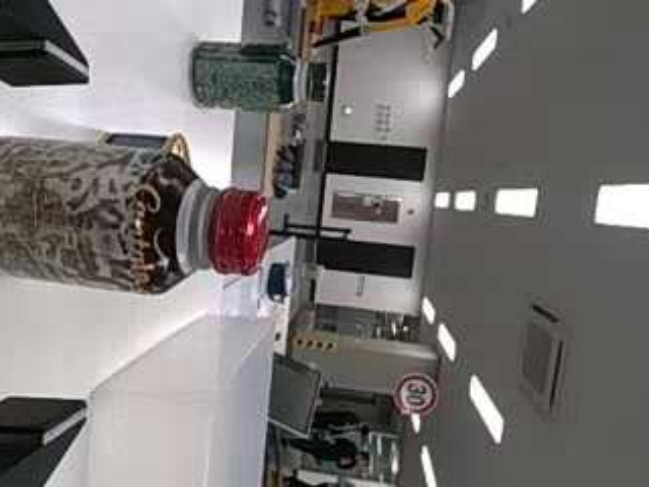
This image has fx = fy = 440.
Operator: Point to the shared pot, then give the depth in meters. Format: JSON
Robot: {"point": null, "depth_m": null}
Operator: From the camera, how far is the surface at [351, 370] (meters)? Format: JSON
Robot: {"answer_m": 8.42}
